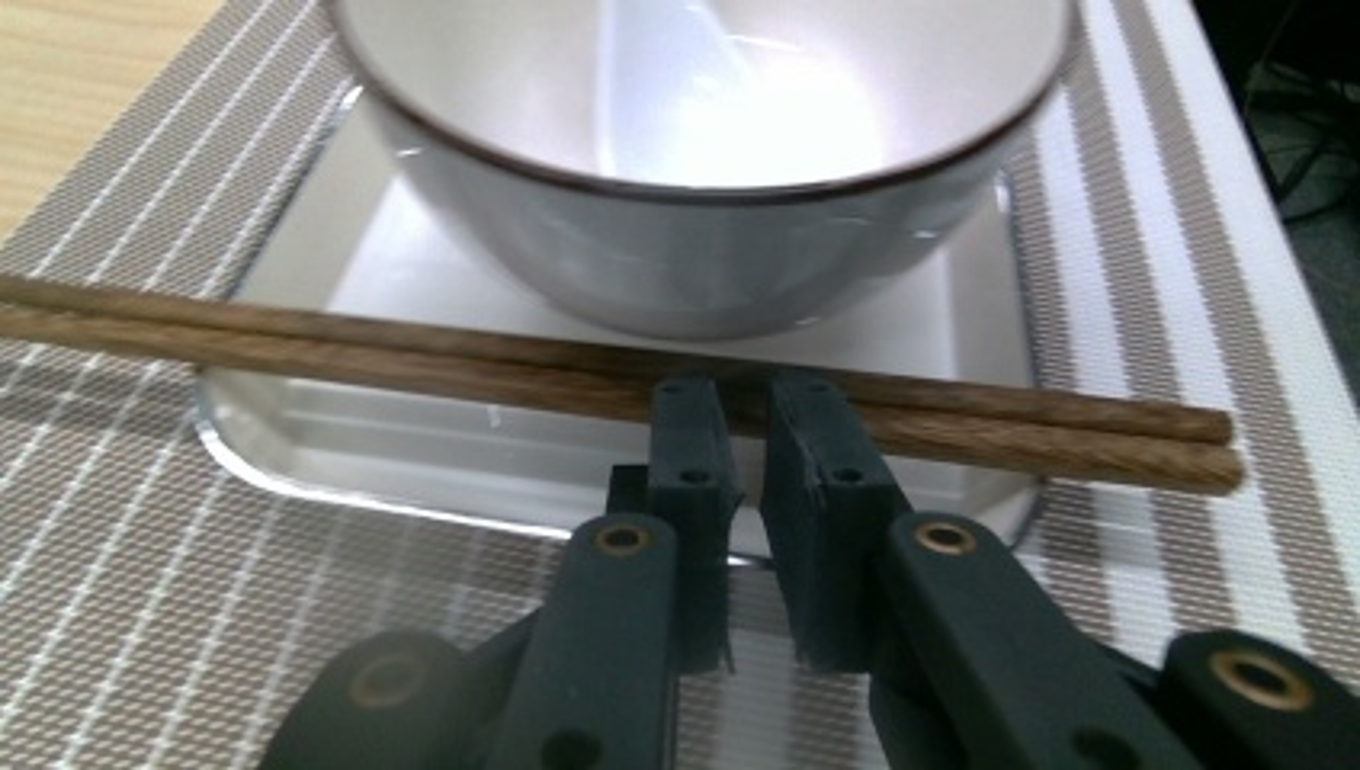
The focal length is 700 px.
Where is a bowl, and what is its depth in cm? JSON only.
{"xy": [707, 162], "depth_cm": 13.7}
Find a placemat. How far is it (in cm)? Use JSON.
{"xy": [190, 585], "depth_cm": 12.0}
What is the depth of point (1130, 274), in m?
0.165
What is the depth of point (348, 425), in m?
0.135
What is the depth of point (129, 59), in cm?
19.3
